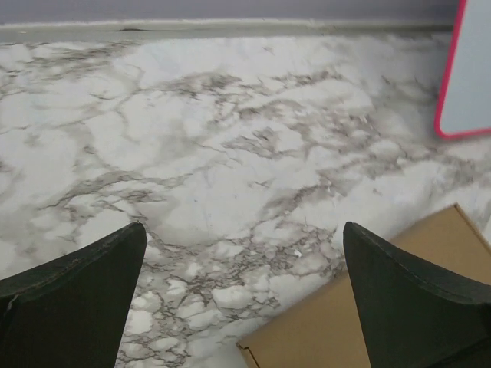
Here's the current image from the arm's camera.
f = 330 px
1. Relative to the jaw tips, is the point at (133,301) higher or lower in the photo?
Lower
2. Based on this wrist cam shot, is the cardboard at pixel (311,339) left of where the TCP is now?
No
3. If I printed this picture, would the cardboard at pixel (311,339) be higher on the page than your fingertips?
No
